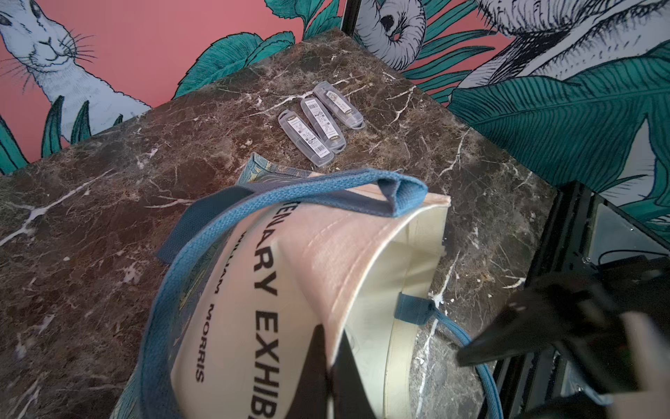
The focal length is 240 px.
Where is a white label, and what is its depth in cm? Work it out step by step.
Pixel: (301, 128)
Edge pixels: (292, 118), (325, 155)
Span in pixels = sqrt((325 - 292)^2 + (155 - 118)^2) = 50 px
Real span: about 10.5 cm
Depth = focal length * real span / span in pixels = 240 * 10.5 / 50 = 50.4 cm
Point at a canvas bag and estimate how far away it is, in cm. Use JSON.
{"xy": [296, 254], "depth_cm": 10.2}
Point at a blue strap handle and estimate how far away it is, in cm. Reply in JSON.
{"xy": [322, 189], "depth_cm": 11.8}
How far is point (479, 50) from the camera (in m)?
0.574
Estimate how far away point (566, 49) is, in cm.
47.8
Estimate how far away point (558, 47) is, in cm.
48.3
